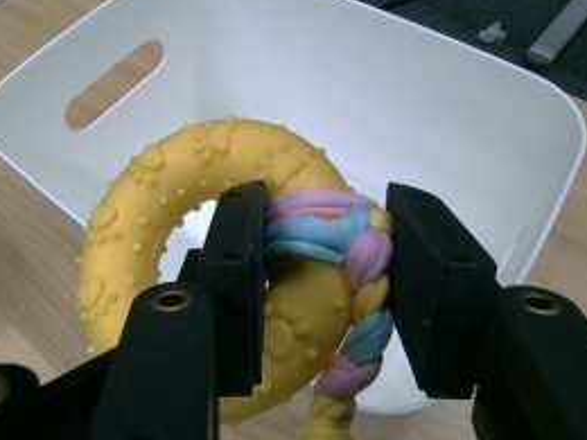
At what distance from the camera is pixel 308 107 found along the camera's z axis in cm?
34.9

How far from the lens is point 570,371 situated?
0.189 ft

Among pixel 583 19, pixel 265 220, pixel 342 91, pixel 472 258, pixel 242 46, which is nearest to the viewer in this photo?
pixel 472 258

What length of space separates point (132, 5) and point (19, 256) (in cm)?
20.5

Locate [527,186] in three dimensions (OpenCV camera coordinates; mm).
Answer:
(126, -18, 266)

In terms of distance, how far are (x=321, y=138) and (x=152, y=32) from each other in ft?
0.453

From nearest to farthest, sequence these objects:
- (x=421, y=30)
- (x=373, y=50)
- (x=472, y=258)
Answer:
(x=472, y=258) < (x=421, y=30) < (x=373, y=50)

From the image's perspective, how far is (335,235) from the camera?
92 mm

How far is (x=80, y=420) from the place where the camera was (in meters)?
0.064

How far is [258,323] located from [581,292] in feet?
1.061

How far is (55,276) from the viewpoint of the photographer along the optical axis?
0.355m

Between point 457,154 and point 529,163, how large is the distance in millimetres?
45

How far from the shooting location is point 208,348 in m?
0.060

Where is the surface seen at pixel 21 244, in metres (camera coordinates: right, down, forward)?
(-0.207, 0.019, 0.370)

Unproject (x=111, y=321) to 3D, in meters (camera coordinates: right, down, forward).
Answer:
(-0.036, 0.020, 0.098)

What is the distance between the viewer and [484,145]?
27.6 centimetres

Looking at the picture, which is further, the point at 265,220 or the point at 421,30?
the point at 421,30

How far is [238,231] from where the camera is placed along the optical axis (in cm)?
8.1

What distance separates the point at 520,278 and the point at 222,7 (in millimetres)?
250

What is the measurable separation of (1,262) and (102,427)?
37.3 centimetres

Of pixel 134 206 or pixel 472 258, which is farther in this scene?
pixel 134 206

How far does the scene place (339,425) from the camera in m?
0.096

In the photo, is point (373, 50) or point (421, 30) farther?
point (373, 50)
